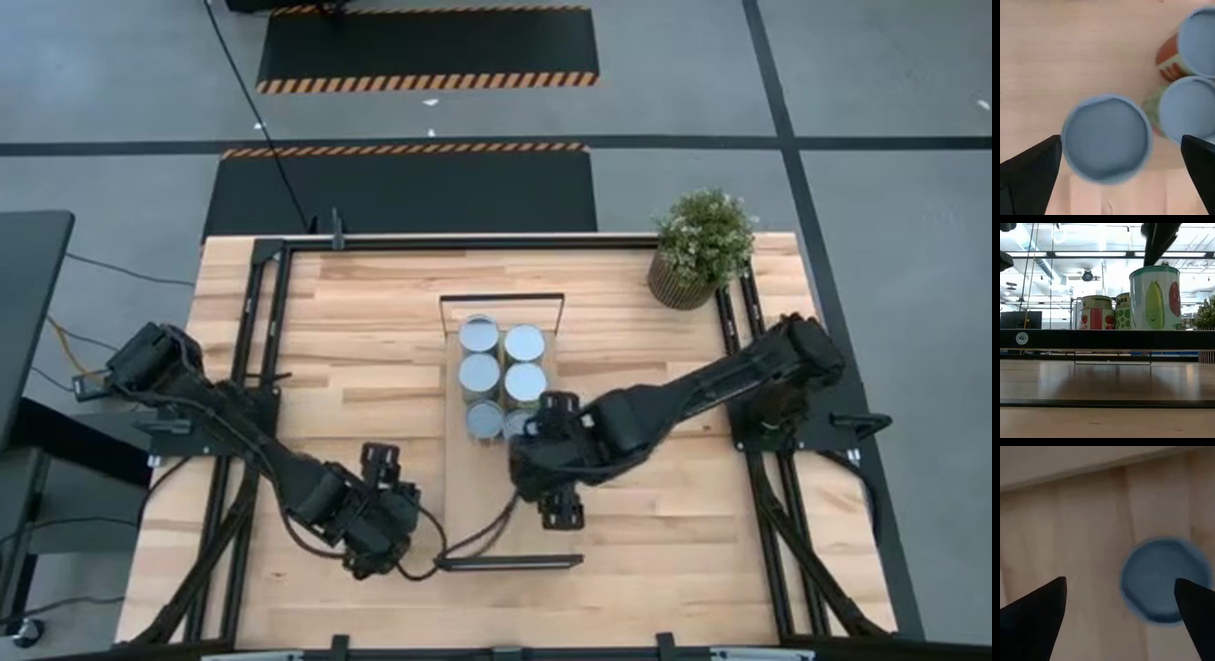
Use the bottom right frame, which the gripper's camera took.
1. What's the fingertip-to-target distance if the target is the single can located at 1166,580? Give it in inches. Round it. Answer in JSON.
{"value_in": 2}
